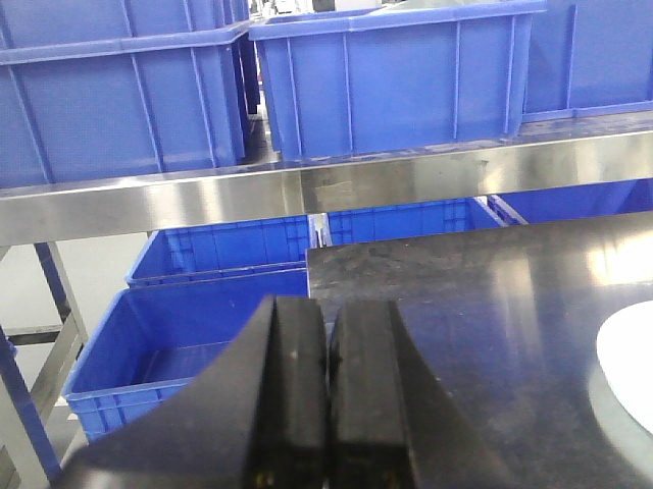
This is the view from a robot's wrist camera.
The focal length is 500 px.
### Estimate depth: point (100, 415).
~84 cm

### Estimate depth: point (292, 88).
~62 cm

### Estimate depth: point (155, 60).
~59 cm

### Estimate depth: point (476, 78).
~63 cm

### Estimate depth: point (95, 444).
~6 cm

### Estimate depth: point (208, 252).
~150 cm

